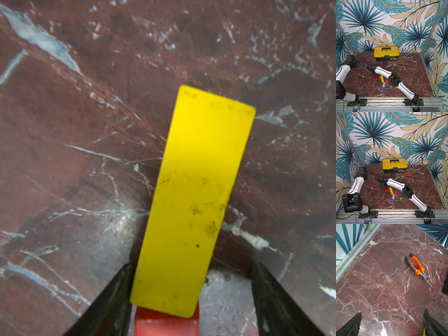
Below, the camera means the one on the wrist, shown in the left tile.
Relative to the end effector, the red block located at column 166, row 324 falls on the left.
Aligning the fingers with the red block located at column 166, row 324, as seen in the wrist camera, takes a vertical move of 0.01 m down.
